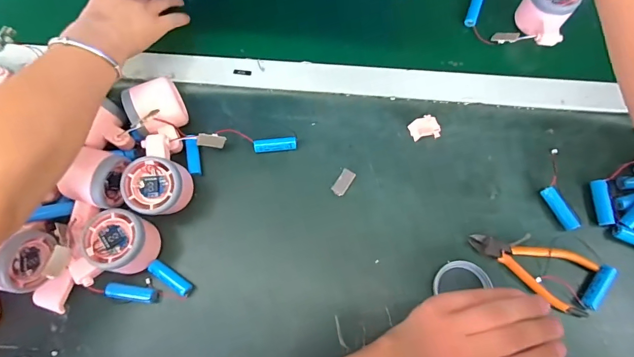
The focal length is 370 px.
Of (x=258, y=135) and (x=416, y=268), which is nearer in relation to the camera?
(x=416, y=268)

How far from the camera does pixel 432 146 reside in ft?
1.418

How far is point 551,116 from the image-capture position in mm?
449

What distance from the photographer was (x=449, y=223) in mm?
404

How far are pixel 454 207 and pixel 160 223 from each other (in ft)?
1.077

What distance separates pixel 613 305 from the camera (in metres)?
0.367

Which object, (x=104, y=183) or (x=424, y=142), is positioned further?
(x=424, y=142)

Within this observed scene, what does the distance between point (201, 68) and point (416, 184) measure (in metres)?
0.309

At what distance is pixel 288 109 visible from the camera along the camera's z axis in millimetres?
449

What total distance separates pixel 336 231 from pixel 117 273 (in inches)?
9.02

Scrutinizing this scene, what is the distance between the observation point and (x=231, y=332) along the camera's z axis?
1.225ft

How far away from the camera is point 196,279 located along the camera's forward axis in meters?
0.389

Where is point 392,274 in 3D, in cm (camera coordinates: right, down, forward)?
(8.0, 10.2, 38.7)

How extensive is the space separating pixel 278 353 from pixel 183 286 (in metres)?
0.118

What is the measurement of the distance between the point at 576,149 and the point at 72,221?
56.4cm

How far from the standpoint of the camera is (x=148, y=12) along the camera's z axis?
417 mm

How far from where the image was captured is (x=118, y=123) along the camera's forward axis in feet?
1.366

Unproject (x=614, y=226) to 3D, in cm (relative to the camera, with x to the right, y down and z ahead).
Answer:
(32.0, 5.1, 39.4)

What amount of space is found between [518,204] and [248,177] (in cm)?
30.7

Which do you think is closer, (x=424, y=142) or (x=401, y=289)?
(x=401, y=289)

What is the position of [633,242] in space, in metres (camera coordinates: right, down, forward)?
(0.333, 0.067, 0.386)
